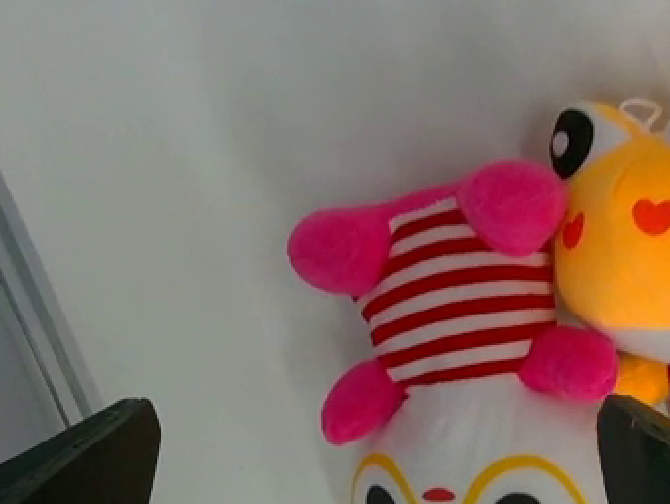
* **estimated depth of the surface at [215, 169]:** 0.39 m
* **measured depth of the surface at [591, 445]:** 0.30 m
* **3D distance between the surface at [46, 153] and the surface at [391, 108]:** 0.19 m
* **depth of the surface at [381, 278]:** 0.32 m
* **range the surface at [215, 169] to the surface at [48, 423]:** 0.21 m
* **distance from camera to the surface at [46, 153]:** 0.42 m
